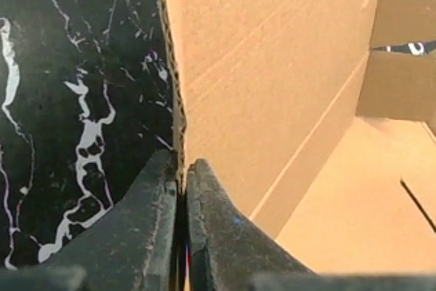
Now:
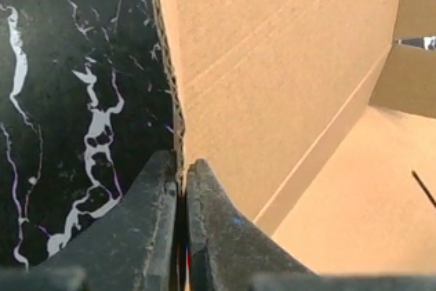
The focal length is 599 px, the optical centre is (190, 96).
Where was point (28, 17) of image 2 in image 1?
[20, 28]
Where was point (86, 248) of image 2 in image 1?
on the gripper
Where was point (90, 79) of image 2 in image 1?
[82, 90]
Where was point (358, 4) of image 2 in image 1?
[346, 17]
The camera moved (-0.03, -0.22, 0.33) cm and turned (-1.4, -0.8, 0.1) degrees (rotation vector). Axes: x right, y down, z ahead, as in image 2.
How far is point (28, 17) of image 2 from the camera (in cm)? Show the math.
Same point in image 1: (20, 28)
Lens distortion: small
With the camera's turn undone = (20, 28) rotated by (1.4, 0.8, -0.1) degrees = (28, 14)
Parallax in y = 14 - 17 = -3 px, too small to triangulate
Estimated depth: about 31.6 cm
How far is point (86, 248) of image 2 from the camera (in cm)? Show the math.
Same point in image 1: it moves with the camera, so can't triangulate
Estimated depth: about 8.7 cm
